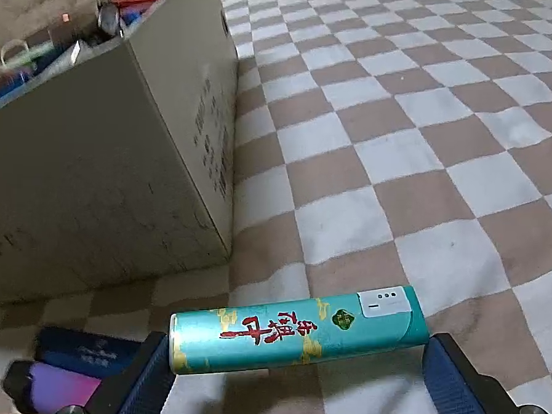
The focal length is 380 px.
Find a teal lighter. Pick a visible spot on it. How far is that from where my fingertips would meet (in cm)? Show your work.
Where the fingertips would meet: at (304, 341), depth ≈ 12.9 cm
Teal lighter: at (319, 329), depth ≈ 10.9 cm
Ahead = object depth − fingertip depth = 10.9 − 12.9 = -2.0 cm
Right of the fingertips ≈ 0.4 cm
Down from the fingertips ≈ -0.9 cm
Distance = √(ahead² + right² + down²) = √((-2.0)² + 0.4² + (-0.9)²) = 2.2 cm
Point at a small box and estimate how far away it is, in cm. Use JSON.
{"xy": [97, 176], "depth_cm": 13.3}
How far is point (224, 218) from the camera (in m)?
0.180
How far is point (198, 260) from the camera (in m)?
0.177
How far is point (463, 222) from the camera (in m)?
0.153
